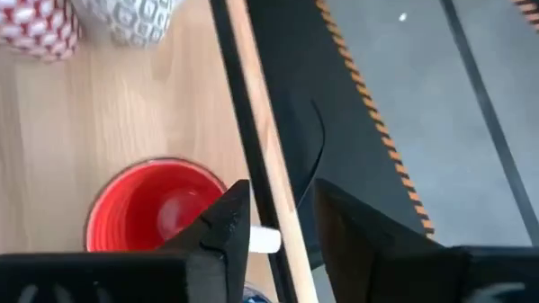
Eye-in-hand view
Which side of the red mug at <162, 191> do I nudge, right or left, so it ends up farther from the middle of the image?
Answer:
right
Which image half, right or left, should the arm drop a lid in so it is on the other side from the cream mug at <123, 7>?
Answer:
right
